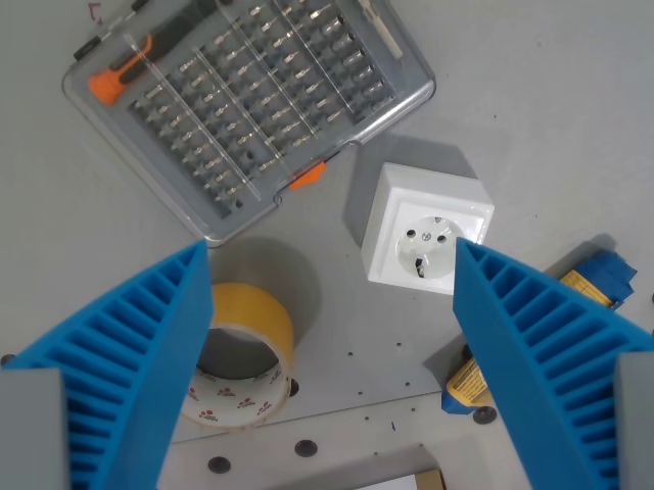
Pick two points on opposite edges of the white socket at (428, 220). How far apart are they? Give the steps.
Actual span ≈ 7.2 cm
Endpoints: (416, 288), (438, 173)
Apparent span = sqrt((438 - 416)^2 + (288 - 173)^2) = 117 px
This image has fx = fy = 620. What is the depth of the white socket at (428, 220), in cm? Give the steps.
Distance = focal length * actual span / apparent span = 620 * 7.2 / 117 = 38.2 cm
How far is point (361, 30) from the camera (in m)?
0.338
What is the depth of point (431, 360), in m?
0.453
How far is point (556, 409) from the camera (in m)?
0.098
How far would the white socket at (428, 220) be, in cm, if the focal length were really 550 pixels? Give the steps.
Distance = focal length * actual span / apparent span = 550 * 7.2 / 117 = 33.8 cm
